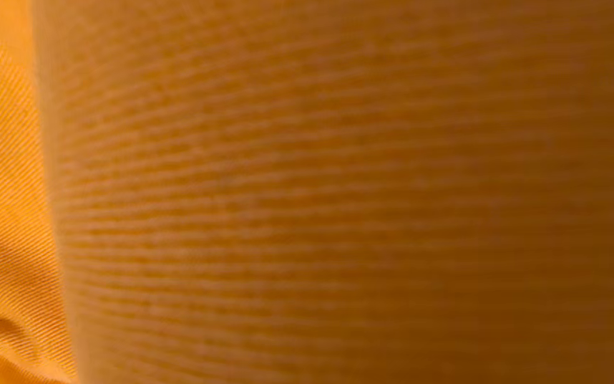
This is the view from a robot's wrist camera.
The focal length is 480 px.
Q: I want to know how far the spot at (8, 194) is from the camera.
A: about 16 cm
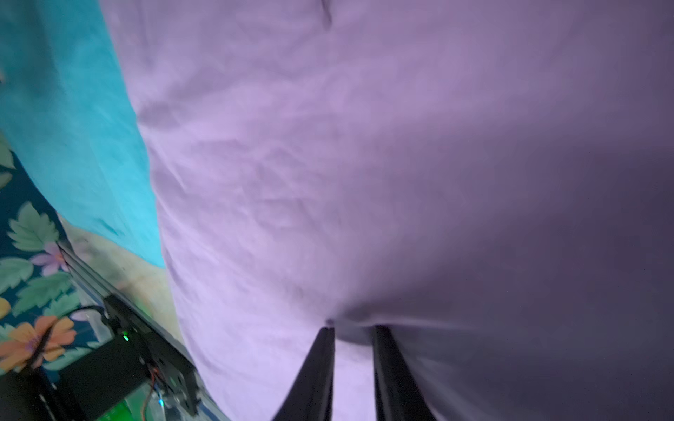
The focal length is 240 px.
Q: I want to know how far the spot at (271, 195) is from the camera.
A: about 9 cm
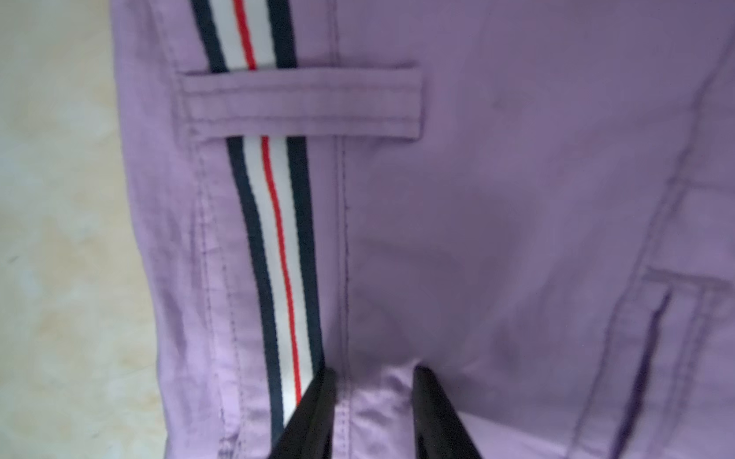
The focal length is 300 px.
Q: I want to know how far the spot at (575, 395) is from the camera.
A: about 9 cm
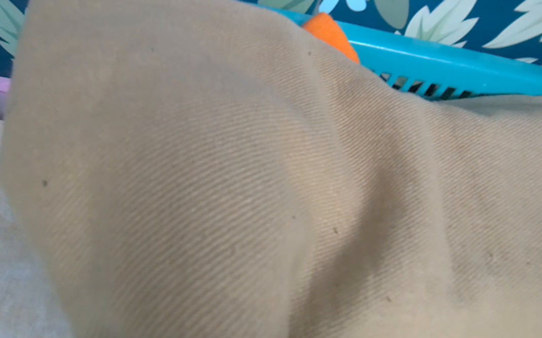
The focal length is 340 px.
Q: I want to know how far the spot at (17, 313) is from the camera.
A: about 18 cm
